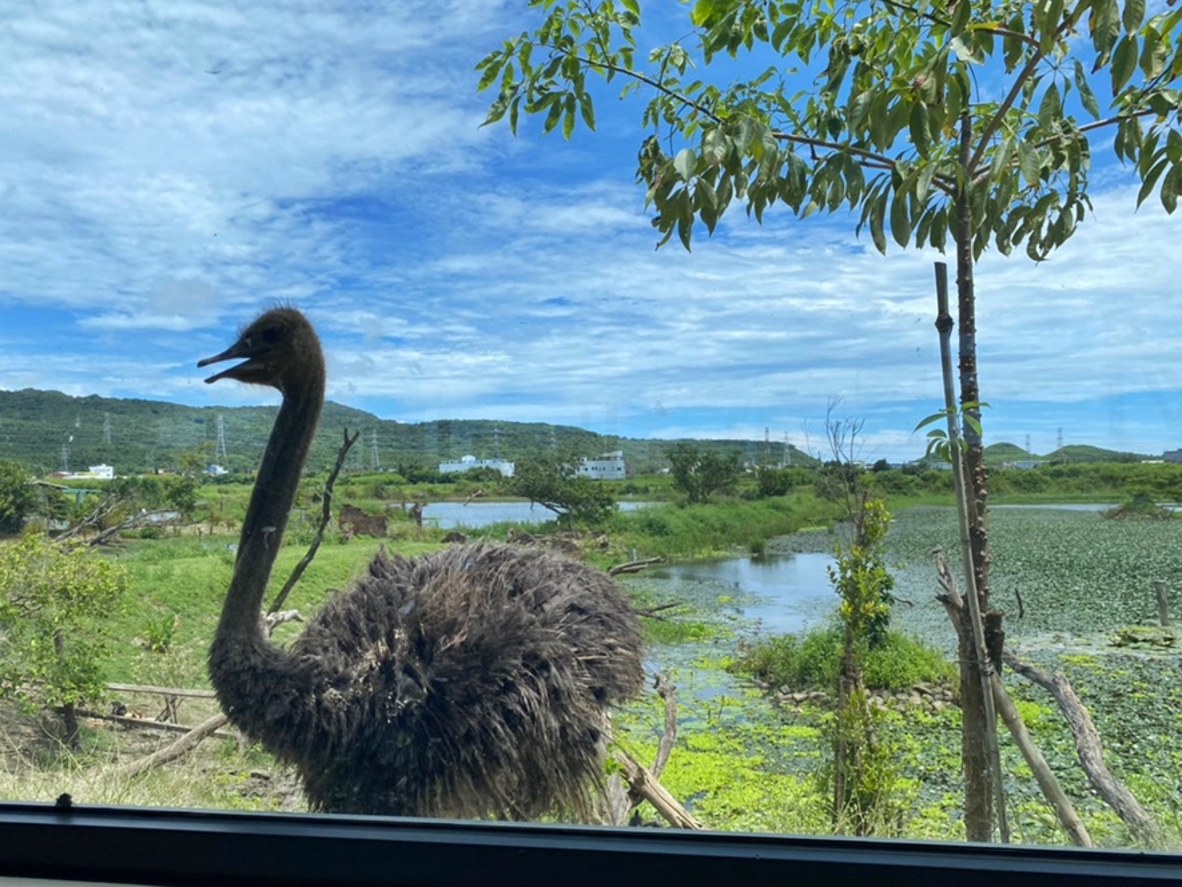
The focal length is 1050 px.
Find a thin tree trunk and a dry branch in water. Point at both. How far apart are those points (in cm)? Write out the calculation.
Thin tree trunk: at (968, 623), depth ≈ 384.4 cm
Dry branch in water: at (1013, 718), depth ≈ 381.0 cm
Difference across the image ≈ 36.7 cm
Depth difference = 384.4 - 381.0 = 3.4 cm
Distance = √(difference across the image² + depth difference²) = √(36.7² + 3.4²) = 36.9 cm
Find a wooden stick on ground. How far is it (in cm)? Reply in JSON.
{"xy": [321, 521], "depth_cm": 437.8}
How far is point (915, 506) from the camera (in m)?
3.863
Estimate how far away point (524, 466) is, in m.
4.098
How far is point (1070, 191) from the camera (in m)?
3.601
